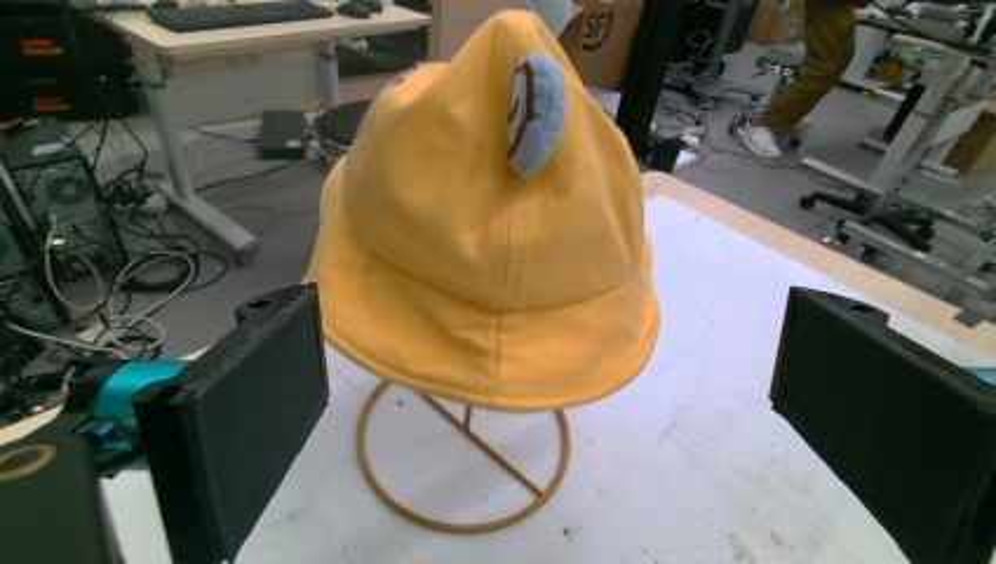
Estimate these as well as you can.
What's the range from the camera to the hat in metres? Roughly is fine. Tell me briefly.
I'd say 0.20 meters.

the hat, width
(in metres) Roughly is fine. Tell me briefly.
It's about 0.15 meters across.

